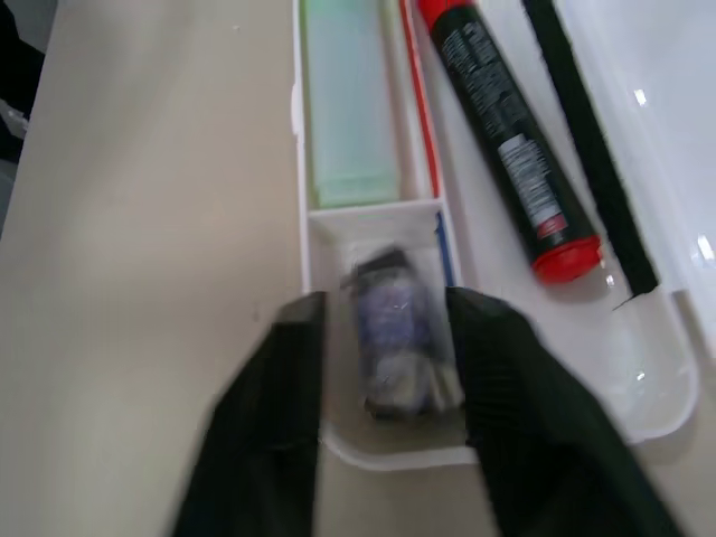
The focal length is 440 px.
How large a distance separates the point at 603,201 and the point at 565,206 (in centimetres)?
1.7

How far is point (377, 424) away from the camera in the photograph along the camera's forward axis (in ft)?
0.362

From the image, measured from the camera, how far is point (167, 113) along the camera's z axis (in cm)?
16.7

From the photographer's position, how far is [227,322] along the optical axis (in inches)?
5.33

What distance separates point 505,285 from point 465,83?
6.8 cm

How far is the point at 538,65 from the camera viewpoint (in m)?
0.162

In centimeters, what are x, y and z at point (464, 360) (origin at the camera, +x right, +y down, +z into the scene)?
(2.2, 1.8, 8.7)

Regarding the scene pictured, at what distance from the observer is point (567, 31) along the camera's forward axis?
16.1 cm

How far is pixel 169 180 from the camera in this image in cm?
15.6

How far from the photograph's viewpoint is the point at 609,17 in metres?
0.148

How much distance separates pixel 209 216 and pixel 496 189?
96 mm

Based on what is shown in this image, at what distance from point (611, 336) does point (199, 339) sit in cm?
12.1

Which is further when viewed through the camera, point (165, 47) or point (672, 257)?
point (165, 47)

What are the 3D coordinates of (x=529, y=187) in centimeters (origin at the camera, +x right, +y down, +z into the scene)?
(5.2, -2.3, 13.0)

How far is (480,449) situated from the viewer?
3.14 inches

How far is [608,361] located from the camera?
124 millimetres

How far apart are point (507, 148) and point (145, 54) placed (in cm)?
14.8

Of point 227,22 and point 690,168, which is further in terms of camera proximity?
point 227,22

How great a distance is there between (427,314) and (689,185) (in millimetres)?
84

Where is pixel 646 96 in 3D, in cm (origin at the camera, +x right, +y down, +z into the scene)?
(9.1, -5.3, 13.7)

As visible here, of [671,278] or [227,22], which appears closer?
[671,278]
